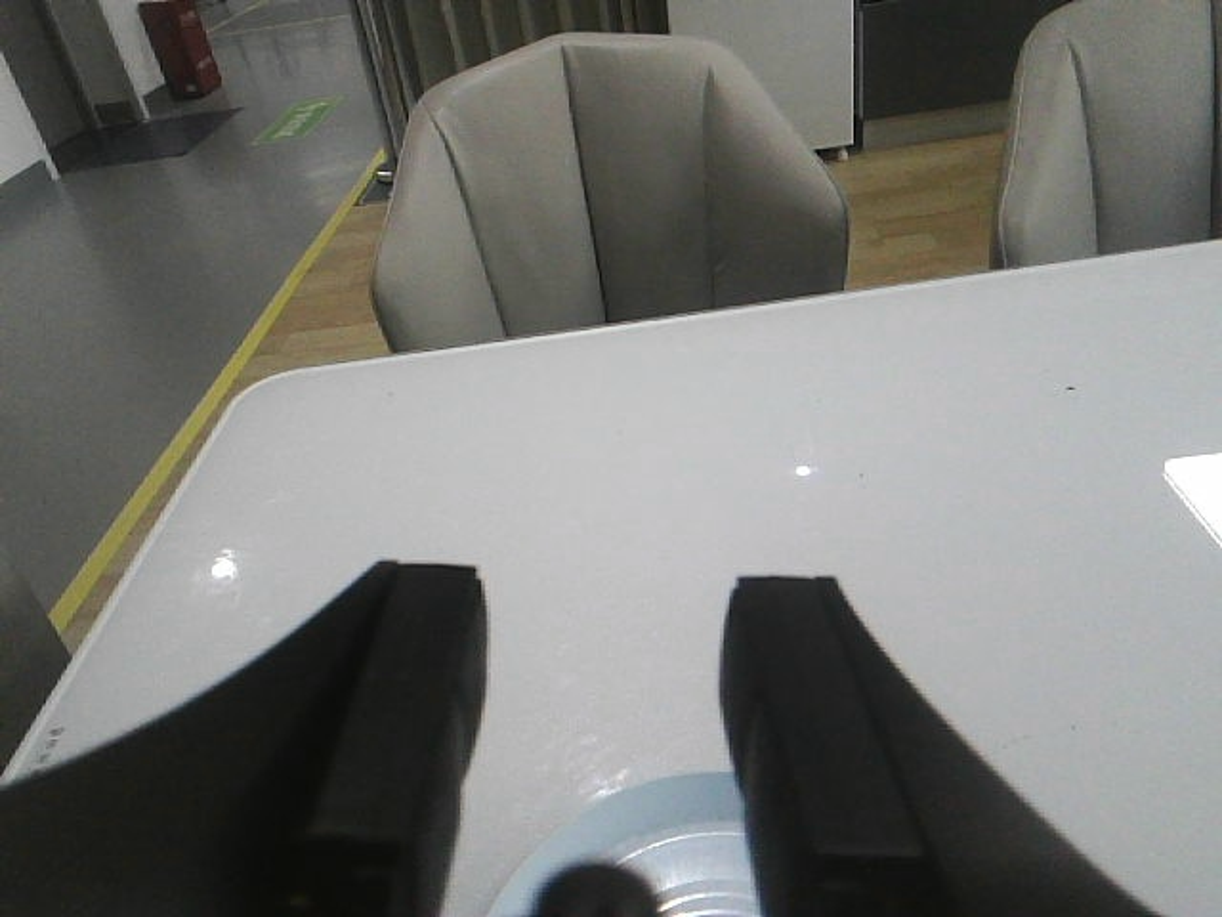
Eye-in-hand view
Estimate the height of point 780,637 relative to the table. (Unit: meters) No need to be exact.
It's 0.29 m up.
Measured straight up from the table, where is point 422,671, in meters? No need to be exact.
Its height is 0.30 m.
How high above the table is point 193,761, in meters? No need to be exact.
It's 0.31 m up.
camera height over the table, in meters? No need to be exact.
The camera is at 0.36 m.
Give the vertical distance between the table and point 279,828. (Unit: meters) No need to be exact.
It's 0.30 m up.
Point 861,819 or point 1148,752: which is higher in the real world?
It's point 861,819.
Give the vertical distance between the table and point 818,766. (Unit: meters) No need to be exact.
It's 0.29 m up.
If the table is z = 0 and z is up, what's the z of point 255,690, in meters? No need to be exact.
It's 0.30 m up.
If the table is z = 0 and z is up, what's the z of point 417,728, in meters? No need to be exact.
Its height is 0.30 m.
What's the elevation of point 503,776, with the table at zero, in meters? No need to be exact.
It's 0.00 m up.
